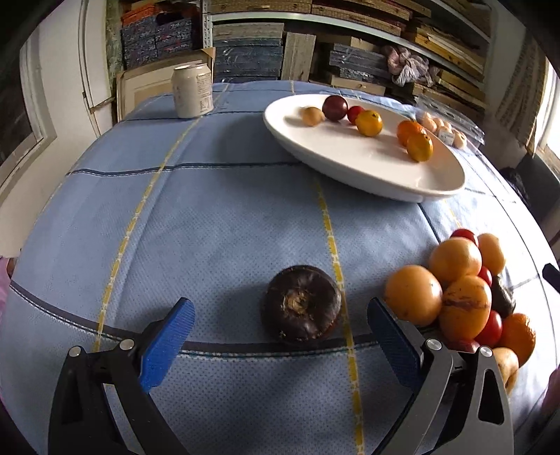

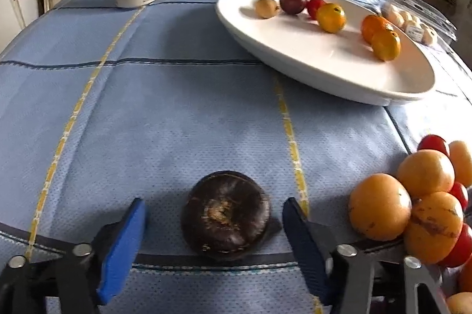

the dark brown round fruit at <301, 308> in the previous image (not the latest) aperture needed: 0.037 m.
